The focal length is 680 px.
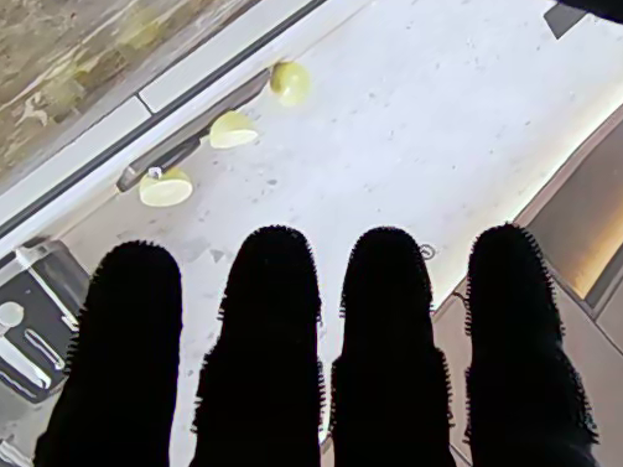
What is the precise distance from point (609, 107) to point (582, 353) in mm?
303

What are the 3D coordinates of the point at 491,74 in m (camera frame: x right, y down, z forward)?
(0.204, -0.180, 0.741)

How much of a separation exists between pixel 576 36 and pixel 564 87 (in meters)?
0.068

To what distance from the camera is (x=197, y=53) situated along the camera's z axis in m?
0.611

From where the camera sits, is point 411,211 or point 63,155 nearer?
point 63,155

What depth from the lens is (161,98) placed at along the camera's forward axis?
610 mm

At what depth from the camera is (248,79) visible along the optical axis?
65.4cm

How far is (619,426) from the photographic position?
2.540 feet

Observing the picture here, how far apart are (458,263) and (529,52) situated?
26.2 centimetres

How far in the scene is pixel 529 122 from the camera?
0.754 meters

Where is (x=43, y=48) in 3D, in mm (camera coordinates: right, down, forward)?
(-114, -80, 308)

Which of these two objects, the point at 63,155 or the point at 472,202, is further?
the point at 472,202

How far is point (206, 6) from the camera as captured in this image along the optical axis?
45.5cm

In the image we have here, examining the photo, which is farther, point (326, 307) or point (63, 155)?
point (326, 307)

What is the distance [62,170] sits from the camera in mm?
583

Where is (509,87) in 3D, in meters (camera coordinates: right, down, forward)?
(0.228, -0.168, 0.747)

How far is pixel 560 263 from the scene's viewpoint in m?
0.762

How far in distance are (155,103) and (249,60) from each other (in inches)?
4.02

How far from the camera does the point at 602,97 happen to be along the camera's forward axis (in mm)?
787

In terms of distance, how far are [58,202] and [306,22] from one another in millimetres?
285

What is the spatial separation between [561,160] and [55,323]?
55.6 centimetres
